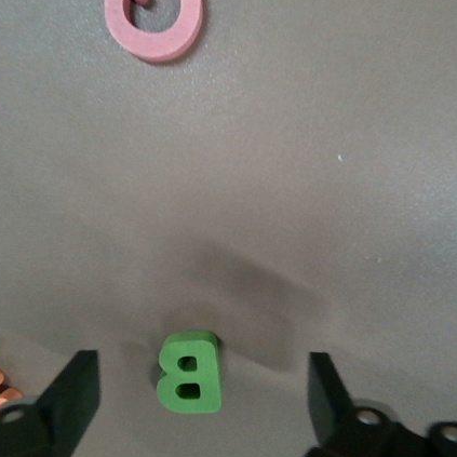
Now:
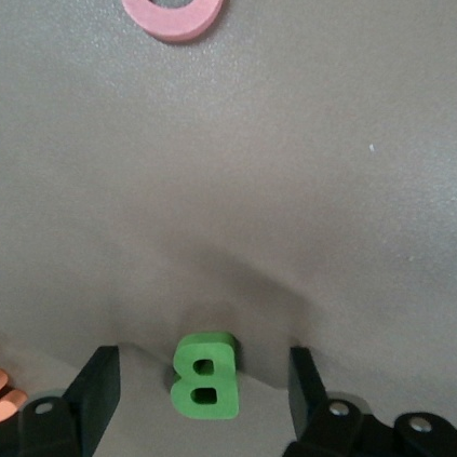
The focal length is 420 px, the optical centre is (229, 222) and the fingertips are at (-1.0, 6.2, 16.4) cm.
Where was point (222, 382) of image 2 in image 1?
[205, 378]
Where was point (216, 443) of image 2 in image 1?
[201, 436]
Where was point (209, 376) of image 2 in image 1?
[192, 372]
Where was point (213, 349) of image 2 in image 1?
[196, 347]
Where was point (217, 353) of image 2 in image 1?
[200, 351]
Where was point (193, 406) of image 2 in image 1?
[178, 401]
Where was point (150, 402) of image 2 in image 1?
[139, 397]
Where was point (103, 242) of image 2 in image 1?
[93, 247]
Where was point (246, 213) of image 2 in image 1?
[226, 219]
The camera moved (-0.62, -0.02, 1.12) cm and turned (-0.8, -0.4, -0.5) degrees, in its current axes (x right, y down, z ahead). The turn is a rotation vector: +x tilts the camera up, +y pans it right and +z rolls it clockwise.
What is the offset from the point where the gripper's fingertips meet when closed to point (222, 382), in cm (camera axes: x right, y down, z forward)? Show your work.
In image 1: (205, 378)
Lens distortion: small
Without the rotation = (205, 378) rotated by (0.8, 0.4, 0.5) degrees = (207, 371)
Parallax in x = 207 − 222 = -15 px
Pixels from centre = 207 − 229 = -22 px
Depth = (focal length × move right − pixels from centre × move ahead) / parallax = (420 × (-0.62) − (-22) × 1.12) / (-15) = (-260.4 − (-24.64)) / (-15) = -235.76 / (-15) = 15.7 cm
Right of the camera = (x − centre x) × depth / focal length = (222 − 229) × 15.7 / 420 = -0.3 cm
Down from the camera = (y − centre y) × depth / focal length = (382 − 222) × 15.7 / 420 = 6.0 cm
Offset = (right, down, depth) − fingertips = (-0.3, 6.0, 15.7) − (-1.0, 6.2, 16.4) = (0.7, -0.2, -0.7) cm
Between the fingers? yes
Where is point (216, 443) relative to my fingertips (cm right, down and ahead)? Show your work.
In image 1: (201, 436)
Lens distortion: small
Without the rotation = (201, 436) rotated by (0.8, 0.4, 0.5) degrees = (202, 428)
Parallax in y = 428 − 443 = -15 px
Pixels from centre = 428 − 222 = 206 px
Depth = (focal length × move down − pixels from centre × move ahead) / parallax = (420 × (-0.02) − 206 × 1.12) / (-15) = (-8.4 − 230.72) / (-15) = -239.12 / (-15) = 15.9 cm
Right of the camera = (x − centre x) × depth / focal length = (216 − 229) × 15.9 / 420 = -0.5 cm
Down from the camera = (y − centre y) × depth / focal length = (443 − 222) × 15.9 / 420 = 8.4 cm
Offset = (right, down, depth) − fingertips = (-0.5, 8.4, 15.9) − (-1.0, 6.2, 16.4) = (0.5, 2.2, -0.5) cm
Between the fingers? no
